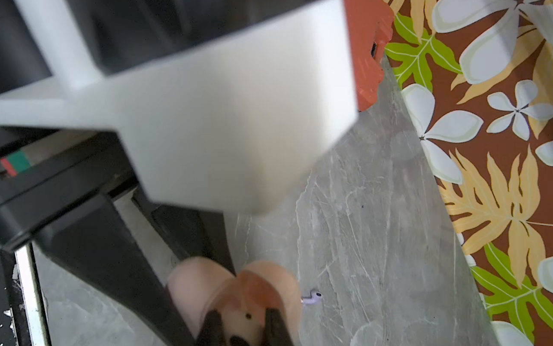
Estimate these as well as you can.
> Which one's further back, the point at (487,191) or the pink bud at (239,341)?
Looking at the point at (487,191) and the pink bud at (239,341), the one further back is the point at (487,191).
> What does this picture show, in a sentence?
A gripper with pinkish fingertips is over a grey marbled floor, with a small purple earbud-like item beside it and a flowery patterned surface to the right.
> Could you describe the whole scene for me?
The view looks down at a grey, marble-like floor, with black gripper parts and pale pink fingertips at the bottom and a blurry white part above them. A small purple item that looks like an earbud lies just right of the fingertips. Along the right side is a brown surface printed with white flowers and green and tan leaves.
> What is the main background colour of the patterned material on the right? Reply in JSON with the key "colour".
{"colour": "brown"}
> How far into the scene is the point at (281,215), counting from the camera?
Looking through the camera, the point at (281,215) is about 40.8cm away.
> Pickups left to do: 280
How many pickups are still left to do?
280 pickups
